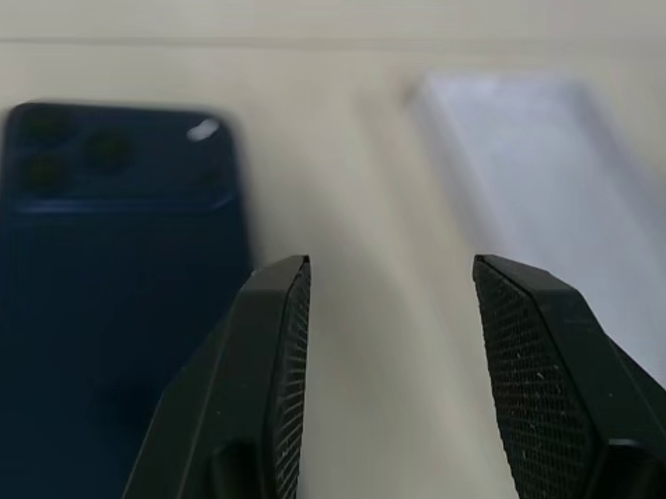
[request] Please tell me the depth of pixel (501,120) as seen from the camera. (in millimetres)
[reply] 253 mm.
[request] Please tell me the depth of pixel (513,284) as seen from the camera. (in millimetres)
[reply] 82 mm.
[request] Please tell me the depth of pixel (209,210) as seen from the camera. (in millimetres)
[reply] 174 mm.
